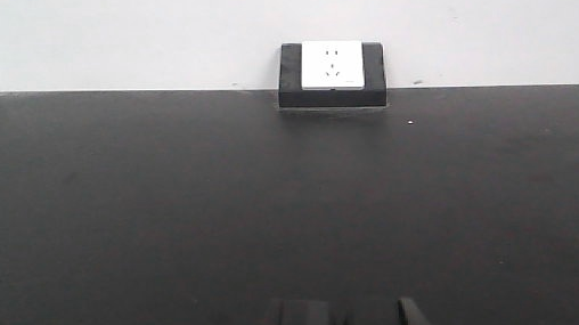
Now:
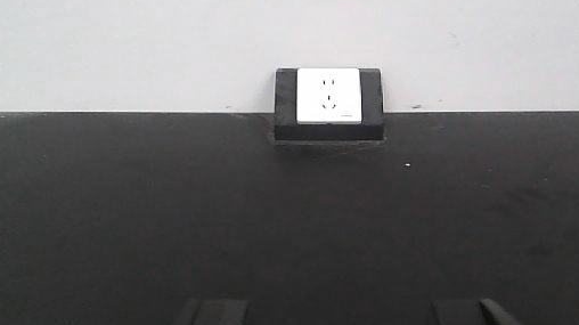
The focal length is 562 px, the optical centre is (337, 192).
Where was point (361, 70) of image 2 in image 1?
[363, 43]
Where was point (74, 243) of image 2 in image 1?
[83, 179]
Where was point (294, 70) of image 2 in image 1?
[298, 44]
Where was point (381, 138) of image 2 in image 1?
[384, 104]
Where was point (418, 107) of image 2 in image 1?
[419, 83]
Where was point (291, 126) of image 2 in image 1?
[295, 92]
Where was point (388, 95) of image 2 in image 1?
[389, 68]
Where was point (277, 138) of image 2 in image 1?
[282, 105]
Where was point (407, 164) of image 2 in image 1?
[410, 122]
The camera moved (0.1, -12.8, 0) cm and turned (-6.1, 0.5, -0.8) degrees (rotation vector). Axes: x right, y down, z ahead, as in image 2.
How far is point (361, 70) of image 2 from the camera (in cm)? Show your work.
Match in image 1: (363, 43)
Lens distortion: small
Corrected for the turn = (363, 43) rotated by (6.1, -0.5, 0.8) degrees = (361, -23)
Parallax in y = -23 - 70 = -93 px
Pixels from centre = -23 - 192 = -215 px
Depth = (focal length * move down - pixels from centre * move ahead) / parallax = (562 * (-12.8) - (-215) * 0) / (-93) = (-7193.6 - 0) / (-93) = -7193.6 / (-93) = 77.4 cm
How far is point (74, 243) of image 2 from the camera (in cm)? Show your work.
Match in image 1: (83, 179)
Lens distortion: small
Corrected for the turn = (83, 179) rotated by (6.1, -0.5, 0.8) degrees = (75, 115)
Parallax in y = 115 - 243 = -128 px
Pixels from centre = 115 - 192 = -77 px
Depth = (focal length * move down - pixels from centre * move ahead) / parallax = (562 * (-12.8) - (-77) * 0) / (-128) = (-7193.6 - 0) / (-128) = -7193.6 / (-128) = 56.2 cm
